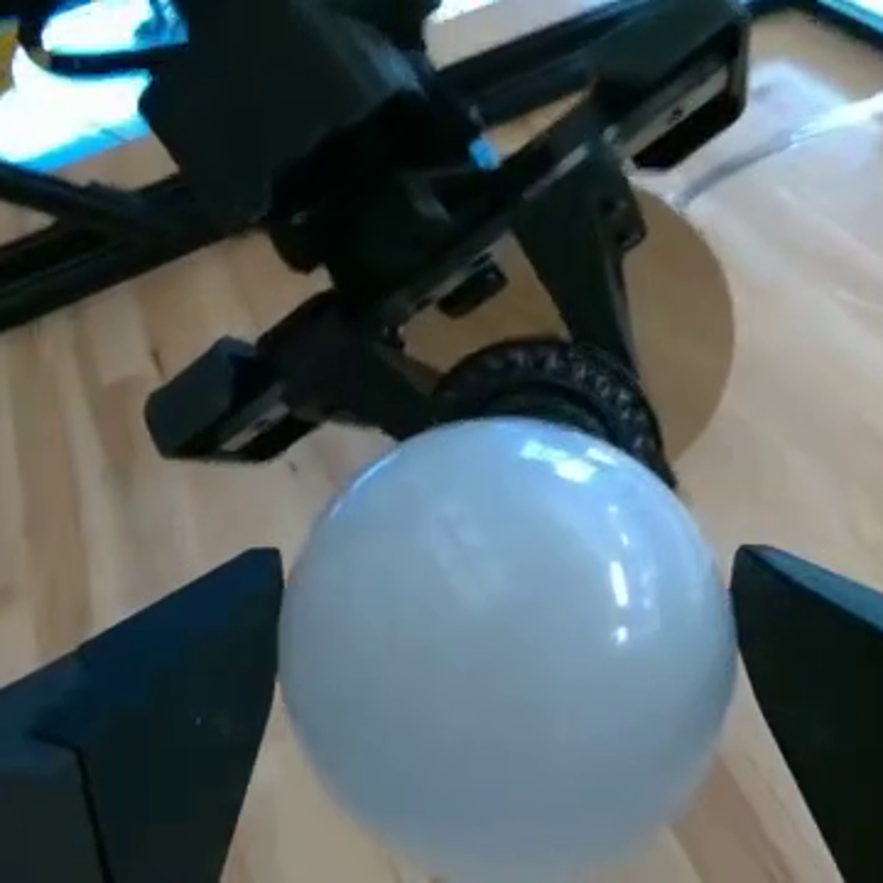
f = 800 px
Sideways distance, fingertips to the bulb? Reply in plain English. Probably 0.003 metres left.
